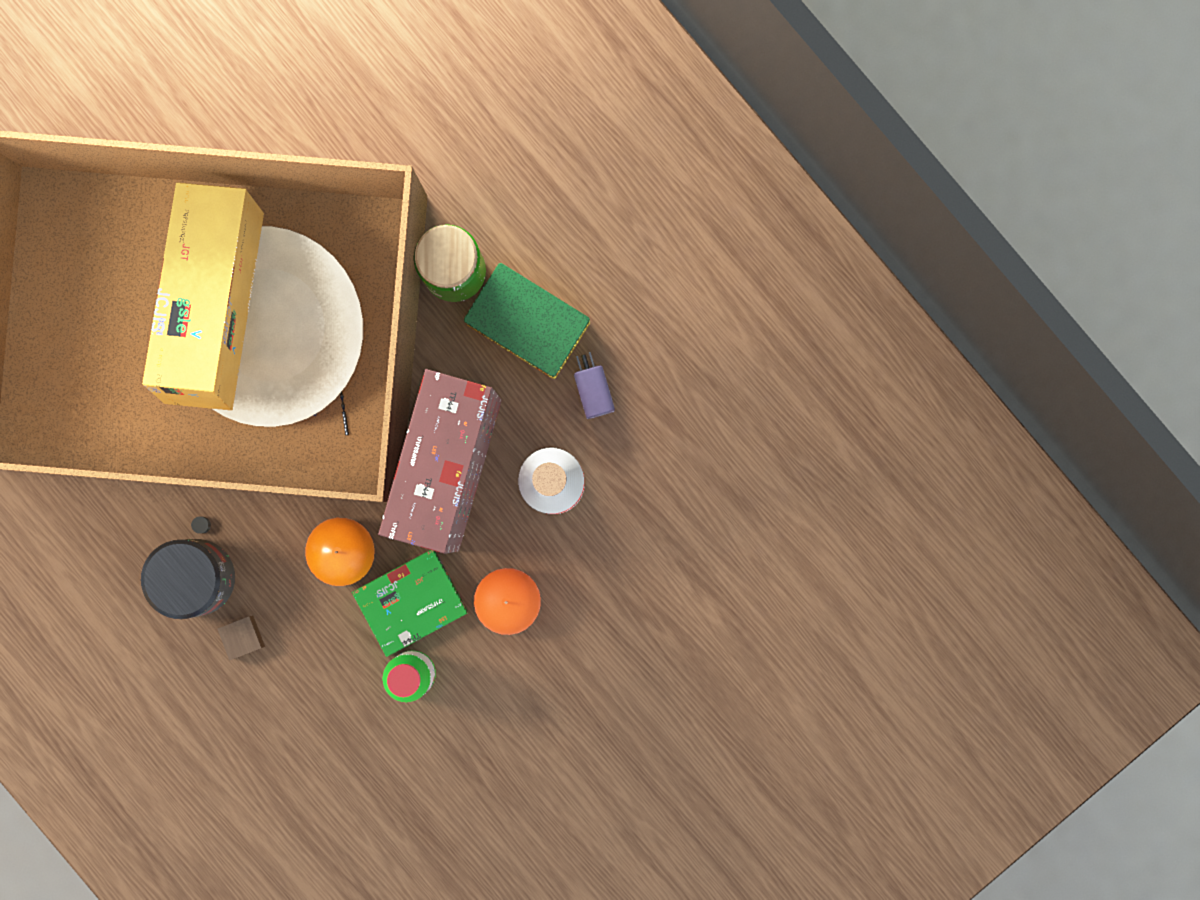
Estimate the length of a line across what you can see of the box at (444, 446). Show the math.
Actual size ≈ 15.2 cm
Endpoints: (417, 545), (464, 380)
Apparent size = √((464 - 417)² + (545 - 380)²) = 172 px
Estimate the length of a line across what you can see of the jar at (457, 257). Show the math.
Actual size ≈ 5.9 cm
Endpoints: (423, 281), (476, 245)
Apparent size = √((476 - 423)² + (281 - 245)²) = 64 px
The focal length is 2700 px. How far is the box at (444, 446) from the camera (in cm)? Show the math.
Depth = focal length × actual size / apparent size = 2700 × 15.2 / 172 = 238.6 cm
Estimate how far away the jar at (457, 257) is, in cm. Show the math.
Depth = focal length × actual size / apparent size = 2700 × 5.9 / 64 = 248.9 cm
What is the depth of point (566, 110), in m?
2.62
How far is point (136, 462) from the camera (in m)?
2.61
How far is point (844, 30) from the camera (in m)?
3.24
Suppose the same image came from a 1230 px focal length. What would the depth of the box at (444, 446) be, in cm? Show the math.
Depth = focal length × actual size / apparent size = 1230 × 15.2 / 172 = 108.7 cm
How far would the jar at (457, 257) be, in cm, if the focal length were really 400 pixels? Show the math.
Depth = focal length × actual size / apparent size = 400 × 5.9 / 64 = 36.9 cm
